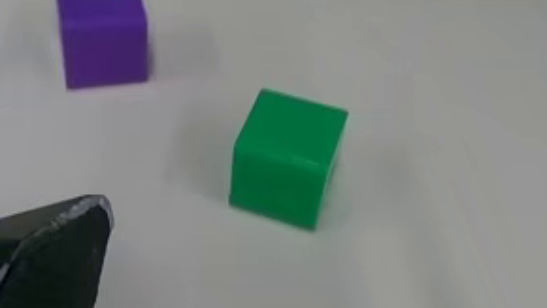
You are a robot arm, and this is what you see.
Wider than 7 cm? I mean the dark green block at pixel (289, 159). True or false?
False
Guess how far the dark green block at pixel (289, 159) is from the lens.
Approximately 20.9 cm.
